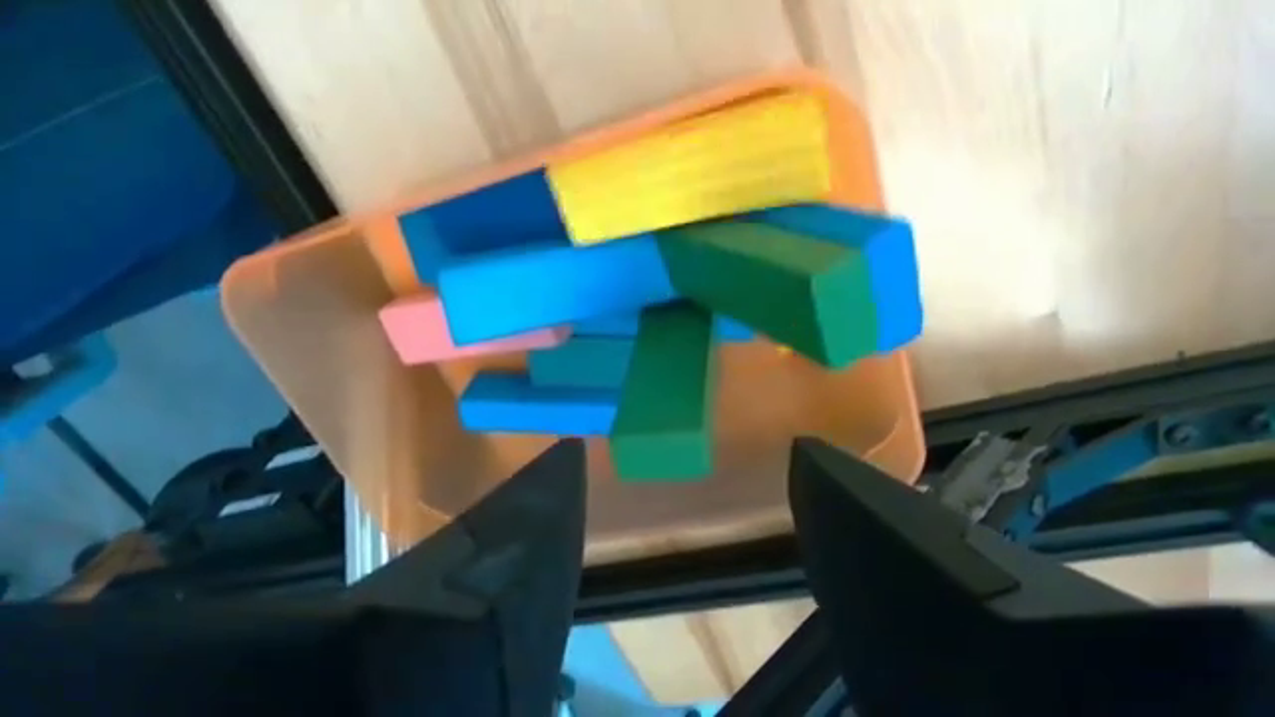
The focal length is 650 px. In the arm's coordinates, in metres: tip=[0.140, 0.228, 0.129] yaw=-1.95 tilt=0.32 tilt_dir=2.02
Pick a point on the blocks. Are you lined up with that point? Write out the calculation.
Blocks: at (658, 279)
Going straight down, the gripper lands at: (730, 297)
Gap right in the picture ≈ -0.023 m
Gap up in the picture ≈ -0.010 m (measured in the arm's xy plane; from this camera angle, the point appears above the landing spot)
Picture right, in the arm's axes = (cos(yaw), sin(yaw)) = (cos(-1.95), sin(-1.95)) = (-0.370, -0.929)
Picture up, in the arm's axes = (-sin(yaw), cos(yaw)) = (0.929, -0.370)
Move = gap right × picture right + gap up × picture up = -0.023 × (-0.370, -0.929) + (-0.010) × (0.929, -0.370) = (-0.001, 0.025) m
Target = tip + move = (0.140, 0.228) + (-0.001, 0.025) = (0.139, 0.253) m
Length of the move = √((-0.001)² + 0.025²) = 0.025 m
Lined up (within 0.02 m)? 0.025 ≥ 0.02, so no
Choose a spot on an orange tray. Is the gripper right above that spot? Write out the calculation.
Orange tray: at (319, 399)
Going straight down, the gripper lands at: (730, 297)
Gap right in the picture ≈ -0.132 m
Gap up in the picture ≈ -0.053 m
Picture right, in the arm's axes = (cos(yaw), sin(yaw)) = (cos(-1.95), sin(-1.95)) = (-0.370, -0.929)
Picture up, in the arm's axes = (-sin(yaw), cos(yaw)) = (0.929, -0.370)
Move = gap right × picture right + gap up × picture up = -0.132 × (-0.370, -0.929) + (-0.053) × (0.929, -0.370) = (0.000, 0.142) m
Target = tip + move = (0.140, 0.228) + (0.000, 0.142) = (0.140, 0.370) m
Length of the move = √(0.000² + 0.142²) = 0.142 m
Lined up (within 0.02 m)? 0.142 ≥ 0.02, so no
